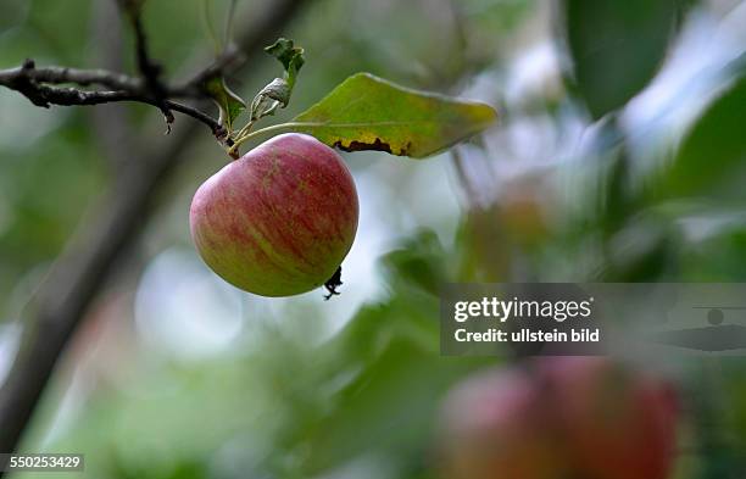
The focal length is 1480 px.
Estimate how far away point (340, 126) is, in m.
0.56
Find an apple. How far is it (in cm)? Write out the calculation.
Location: (277, 217)
Endpoints: (204, 260), (350, 174)
Span in pixels = √((350 − 204)² + (260 − 174)²) = 169 px
Physical span ≈ 6.3 cm
Depth = focal length × physical span ÷ span in pixels = 1480 × 6.3 ÷ 169 = 55.2 cm
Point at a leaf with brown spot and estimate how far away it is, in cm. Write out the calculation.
Location: (390, 117)
Endpoints: (285, 124), (493, 122)
Span in pixels = √((493 − 285)² + (124 − 122)²) = 208 px
Physical span ≈ 7.7 cm
Depth = focal length × physical span ÷ span in pixels = 1480 × 7.7 ÷ 208 = 54.8 cm
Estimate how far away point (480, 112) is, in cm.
53.4
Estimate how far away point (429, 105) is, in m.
0.54
